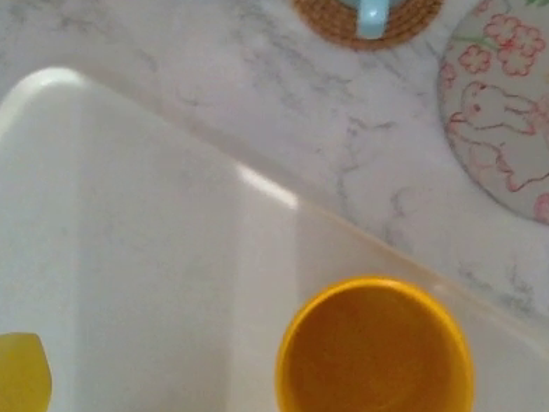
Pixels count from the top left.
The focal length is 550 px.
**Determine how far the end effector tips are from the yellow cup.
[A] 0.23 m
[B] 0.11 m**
A

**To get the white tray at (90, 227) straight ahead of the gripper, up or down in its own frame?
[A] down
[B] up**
A

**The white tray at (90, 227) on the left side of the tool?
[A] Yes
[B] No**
A

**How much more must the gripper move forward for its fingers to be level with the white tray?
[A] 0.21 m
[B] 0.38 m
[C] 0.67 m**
A

